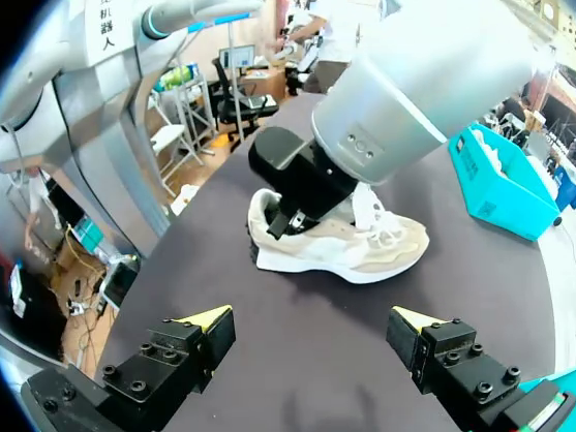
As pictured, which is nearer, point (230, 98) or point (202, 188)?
point (202, 188)

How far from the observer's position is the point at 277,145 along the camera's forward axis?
22.9 centimetres

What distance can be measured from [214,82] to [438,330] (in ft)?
9.684

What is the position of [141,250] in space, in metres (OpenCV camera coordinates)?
(-0.571, 0.119, 0.695)

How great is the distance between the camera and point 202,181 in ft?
5.584

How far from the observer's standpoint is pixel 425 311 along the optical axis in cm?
27.5

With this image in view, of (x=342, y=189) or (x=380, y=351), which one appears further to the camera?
(x=380, y=351)

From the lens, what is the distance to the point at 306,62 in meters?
2.708

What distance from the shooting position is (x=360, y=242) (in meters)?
0.279

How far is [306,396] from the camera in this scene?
0.704 feet

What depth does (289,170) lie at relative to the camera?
0.685ft

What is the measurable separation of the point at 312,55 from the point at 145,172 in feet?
10.152

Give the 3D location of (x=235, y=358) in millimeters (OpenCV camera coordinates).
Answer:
(-80, 198, 254)

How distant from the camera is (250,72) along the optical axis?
8.385 ft

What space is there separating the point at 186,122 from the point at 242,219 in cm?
189.2

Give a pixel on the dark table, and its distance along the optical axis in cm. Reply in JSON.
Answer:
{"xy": [278, 374], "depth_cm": 23.8}

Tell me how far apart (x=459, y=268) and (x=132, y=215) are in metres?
0.896

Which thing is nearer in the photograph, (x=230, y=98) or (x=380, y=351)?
(x=380, y=351)
